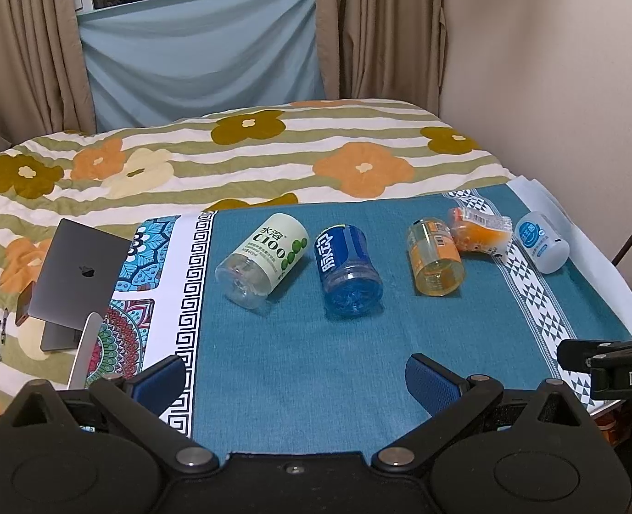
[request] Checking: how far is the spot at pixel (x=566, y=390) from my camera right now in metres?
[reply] 0.078
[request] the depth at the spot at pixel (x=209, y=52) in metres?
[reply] 1.319
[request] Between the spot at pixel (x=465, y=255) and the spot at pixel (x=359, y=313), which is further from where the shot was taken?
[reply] spot at pixel (x=465, y=255)
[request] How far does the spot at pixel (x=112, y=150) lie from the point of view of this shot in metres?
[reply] 1.078
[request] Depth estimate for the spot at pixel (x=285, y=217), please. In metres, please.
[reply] 0.406
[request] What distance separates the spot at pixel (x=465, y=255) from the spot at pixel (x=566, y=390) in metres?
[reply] 0.391
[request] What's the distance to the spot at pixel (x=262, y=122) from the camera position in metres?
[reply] 1.148
